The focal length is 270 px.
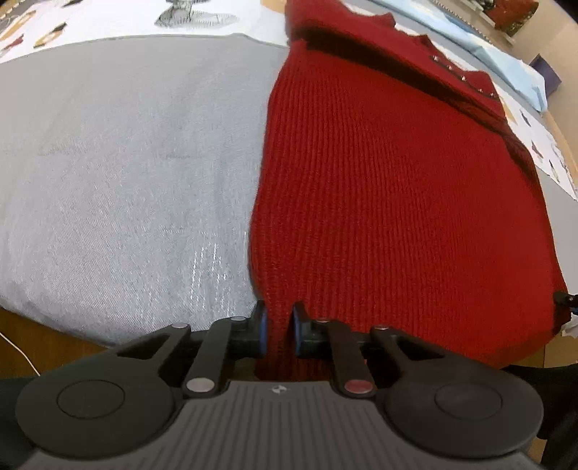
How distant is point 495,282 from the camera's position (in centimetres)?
19.6

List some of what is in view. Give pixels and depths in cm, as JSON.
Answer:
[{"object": "red knit sweater", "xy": [397, 202], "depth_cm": 20.0}]

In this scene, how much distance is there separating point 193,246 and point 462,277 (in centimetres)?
21.2

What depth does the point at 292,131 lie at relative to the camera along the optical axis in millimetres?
214

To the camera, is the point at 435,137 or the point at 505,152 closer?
the point at 435,137

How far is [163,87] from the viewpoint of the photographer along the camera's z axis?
0.218 metres

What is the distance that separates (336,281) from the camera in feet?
0.538

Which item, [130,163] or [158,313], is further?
[130,163]

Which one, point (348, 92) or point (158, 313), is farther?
point (348, 92)

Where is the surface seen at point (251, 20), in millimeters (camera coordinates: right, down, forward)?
(-46, -319, 291)

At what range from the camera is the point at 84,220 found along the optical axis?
0.160 m

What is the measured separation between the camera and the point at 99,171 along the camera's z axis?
17.6 centimetres

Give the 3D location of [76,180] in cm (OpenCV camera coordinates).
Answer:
(-16.9, -4.9, 16.8)

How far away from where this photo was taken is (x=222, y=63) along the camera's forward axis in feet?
0.806

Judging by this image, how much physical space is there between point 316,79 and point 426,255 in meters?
0.207

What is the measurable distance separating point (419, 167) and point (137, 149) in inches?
10.14

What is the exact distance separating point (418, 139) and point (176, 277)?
0.877ft

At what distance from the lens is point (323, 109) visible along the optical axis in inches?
9.14
